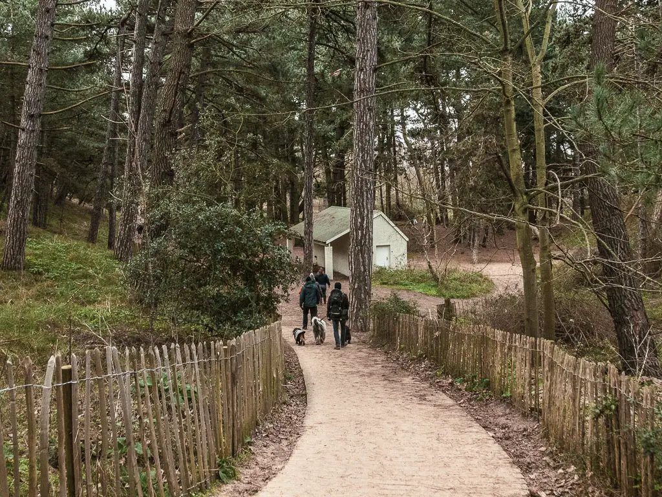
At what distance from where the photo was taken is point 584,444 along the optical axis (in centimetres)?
578

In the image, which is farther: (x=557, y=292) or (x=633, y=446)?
(x=557, y=292)

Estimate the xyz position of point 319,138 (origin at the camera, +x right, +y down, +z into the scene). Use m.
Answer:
(-0.82, -7.52, 40.25)

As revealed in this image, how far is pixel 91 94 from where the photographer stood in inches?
1012

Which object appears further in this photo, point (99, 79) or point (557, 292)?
point (99, 79)

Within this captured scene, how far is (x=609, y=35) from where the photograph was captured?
10453 mm

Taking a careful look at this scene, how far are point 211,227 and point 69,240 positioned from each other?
1508 centimetres

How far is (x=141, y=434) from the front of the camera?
169 inches

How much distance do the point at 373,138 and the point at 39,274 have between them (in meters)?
9.08

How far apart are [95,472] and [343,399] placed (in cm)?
479

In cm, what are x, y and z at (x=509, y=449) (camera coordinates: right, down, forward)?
(207, 234, 683)

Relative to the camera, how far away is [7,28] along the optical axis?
79.1 ft

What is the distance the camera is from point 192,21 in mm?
12477

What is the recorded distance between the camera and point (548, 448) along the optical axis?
658 cm

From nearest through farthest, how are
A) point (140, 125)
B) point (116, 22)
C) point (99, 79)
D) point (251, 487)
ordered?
point (251, 487) → point (140, 125) → point (116, 22) → point (99, 79)

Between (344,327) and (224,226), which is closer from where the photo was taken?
(224,226)

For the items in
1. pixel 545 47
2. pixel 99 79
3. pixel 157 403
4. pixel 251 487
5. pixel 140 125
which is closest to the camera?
pixel 157 403

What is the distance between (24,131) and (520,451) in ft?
43.6

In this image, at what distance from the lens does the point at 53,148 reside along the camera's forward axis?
3181 cm

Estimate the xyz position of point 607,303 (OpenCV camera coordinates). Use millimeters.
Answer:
(5535, 1107, 11750)

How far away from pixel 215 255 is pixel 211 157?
5114 mm

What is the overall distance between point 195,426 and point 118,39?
21.6m

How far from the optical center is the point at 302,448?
6.63m
